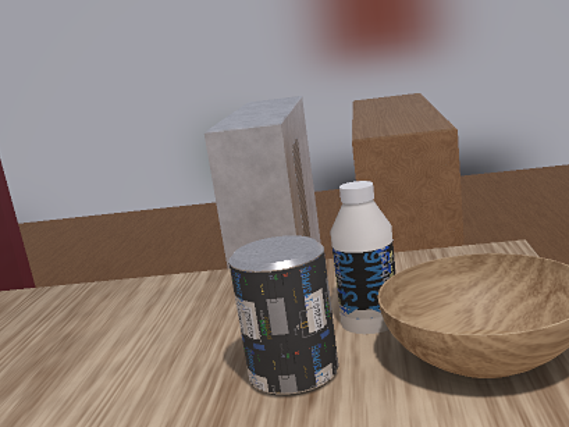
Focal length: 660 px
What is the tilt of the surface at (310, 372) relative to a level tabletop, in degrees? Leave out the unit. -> 90
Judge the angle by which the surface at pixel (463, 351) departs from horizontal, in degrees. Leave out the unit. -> 73
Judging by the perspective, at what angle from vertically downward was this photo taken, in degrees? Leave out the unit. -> 76
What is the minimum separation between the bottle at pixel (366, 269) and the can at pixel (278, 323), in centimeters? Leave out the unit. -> 4.8
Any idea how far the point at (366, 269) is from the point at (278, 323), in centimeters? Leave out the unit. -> 12.1
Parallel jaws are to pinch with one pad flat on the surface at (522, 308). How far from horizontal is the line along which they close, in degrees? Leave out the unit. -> 48
